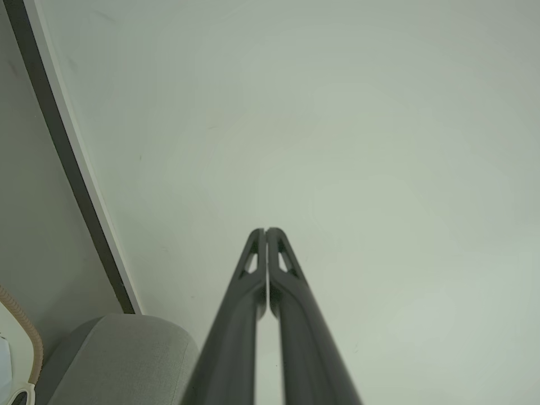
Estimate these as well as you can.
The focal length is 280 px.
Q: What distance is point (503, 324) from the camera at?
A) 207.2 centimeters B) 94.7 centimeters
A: B) 94.7 centimeters
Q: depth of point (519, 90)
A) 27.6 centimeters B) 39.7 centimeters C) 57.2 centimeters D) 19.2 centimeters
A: C) 57.2 centimeters
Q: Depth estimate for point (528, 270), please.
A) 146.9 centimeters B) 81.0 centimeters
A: B) 81.0 centimeters
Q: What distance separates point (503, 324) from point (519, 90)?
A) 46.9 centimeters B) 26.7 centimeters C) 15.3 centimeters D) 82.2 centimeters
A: D) 82.2 centimeters
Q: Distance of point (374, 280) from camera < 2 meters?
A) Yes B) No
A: A) Yes
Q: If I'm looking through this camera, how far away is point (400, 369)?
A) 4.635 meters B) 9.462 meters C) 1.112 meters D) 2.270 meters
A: C) 1.112 meters
